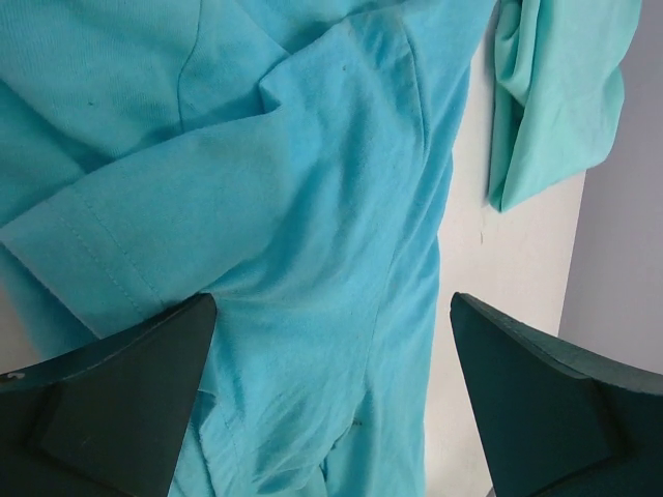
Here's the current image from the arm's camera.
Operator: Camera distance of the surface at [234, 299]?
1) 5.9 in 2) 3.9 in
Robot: 1)
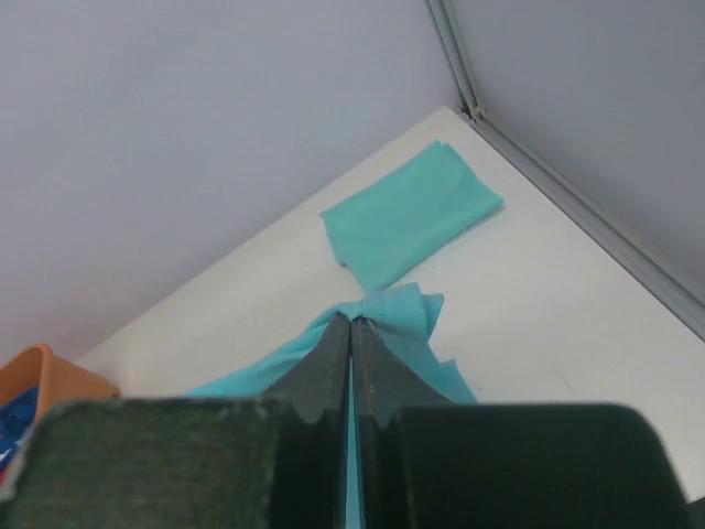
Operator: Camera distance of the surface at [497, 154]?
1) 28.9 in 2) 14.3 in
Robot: 1)
